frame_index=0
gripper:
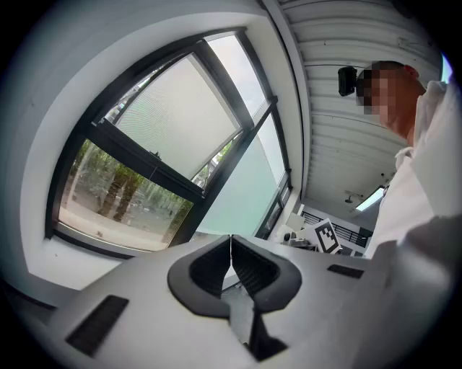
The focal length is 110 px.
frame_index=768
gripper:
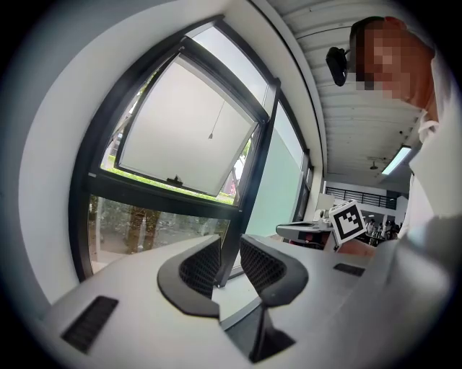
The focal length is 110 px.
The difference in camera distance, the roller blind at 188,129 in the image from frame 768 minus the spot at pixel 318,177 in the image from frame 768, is -1880 millimeters.
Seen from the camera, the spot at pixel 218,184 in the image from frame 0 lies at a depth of 876 millimeters.
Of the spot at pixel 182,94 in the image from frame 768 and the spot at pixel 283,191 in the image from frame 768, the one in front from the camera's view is the spot at pixel 182,94 in the image from frame 768.
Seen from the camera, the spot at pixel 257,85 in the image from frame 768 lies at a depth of 913 millimeters.
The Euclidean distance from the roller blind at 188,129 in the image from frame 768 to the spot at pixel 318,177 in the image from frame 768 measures 3327 millimeters.
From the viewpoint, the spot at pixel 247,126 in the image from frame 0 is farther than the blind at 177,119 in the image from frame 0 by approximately 232 millimeters.
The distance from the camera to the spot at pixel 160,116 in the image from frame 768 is 533 millimeters.
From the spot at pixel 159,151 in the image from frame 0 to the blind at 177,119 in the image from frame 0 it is 285 millimeters.
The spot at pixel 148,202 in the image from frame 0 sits 752 millimeters from the camera.
